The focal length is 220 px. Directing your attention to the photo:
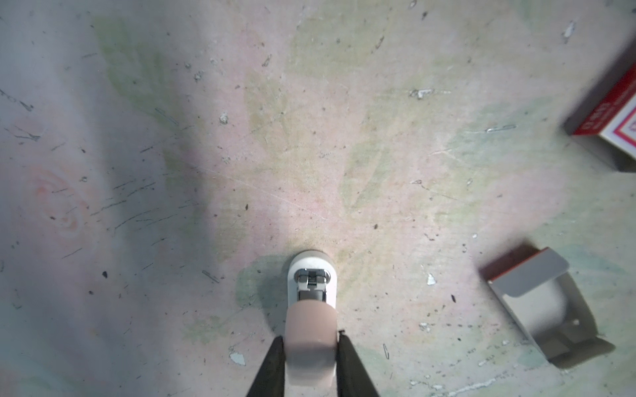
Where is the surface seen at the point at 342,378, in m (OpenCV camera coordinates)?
(0.011, 0.050, 0.074)

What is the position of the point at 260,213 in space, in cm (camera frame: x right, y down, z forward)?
(-2.7, -0.1, 12.2)

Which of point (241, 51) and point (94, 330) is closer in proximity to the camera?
point (241, 51)

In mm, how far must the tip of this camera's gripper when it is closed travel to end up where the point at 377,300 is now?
58

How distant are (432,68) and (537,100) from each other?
4.7 centimetres

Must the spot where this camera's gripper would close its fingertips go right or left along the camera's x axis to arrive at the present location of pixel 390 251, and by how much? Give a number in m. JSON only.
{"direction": "right", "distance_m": 0.045}

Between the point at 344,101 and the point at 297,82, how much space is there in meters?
0.022

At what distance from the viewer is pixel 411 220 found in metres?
0.117

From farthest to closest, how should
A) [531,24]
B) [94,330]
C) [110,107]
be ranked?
1. [94,330]
2. [110,107]
3. [531,24]

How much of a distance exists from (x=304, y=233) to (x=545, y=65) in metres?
0.124

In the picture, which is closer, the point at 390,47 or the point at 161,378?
the point at 390,47

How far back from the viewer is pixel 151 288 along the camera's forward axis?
0.473 feet

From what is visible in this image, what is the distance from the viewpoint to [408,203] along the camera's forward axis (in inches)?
4.50

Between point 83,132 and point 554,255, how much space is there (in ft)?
0.781

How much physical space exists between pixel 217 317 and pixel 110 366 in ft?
0.350

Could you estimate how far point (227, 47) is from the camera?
9.8cm

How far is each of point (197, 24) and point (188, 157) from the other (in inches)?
2.13

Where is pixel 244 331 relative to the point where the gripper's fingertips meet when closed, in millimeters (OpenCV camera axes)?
(-43, 21, 56)

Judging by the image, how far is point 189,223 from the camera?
127 millimetres

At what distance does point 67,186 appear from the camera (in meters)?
0.125

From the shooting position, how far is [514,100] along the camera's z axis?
0.317 feet

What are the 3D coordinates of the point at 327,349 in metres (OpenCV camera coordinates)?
(0.007, 0.046, 0.084)

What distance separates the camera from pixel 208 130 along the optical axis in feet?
0.361

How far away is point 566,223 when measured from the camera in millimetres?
112

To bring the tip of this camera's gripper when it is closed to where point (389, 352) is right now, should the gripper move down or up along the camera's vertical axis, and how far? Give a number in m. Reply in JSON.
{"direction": "down", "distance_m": 0.033}

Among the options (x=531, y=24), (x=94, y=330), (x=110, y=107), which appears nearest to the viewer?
(x=531, y=24)

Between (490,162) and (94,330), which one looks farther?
(94,330)
